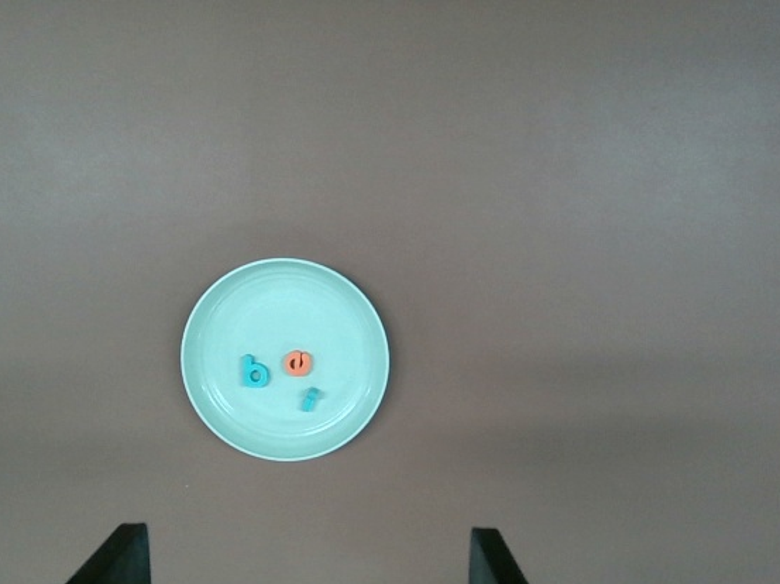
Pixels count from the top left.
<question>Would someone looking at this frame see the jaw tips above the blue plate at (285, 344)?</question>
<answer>No.</answer>
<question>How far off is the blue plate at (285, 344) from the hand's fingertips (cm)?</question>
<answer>Roughly 37.9 centimeters.</answer>
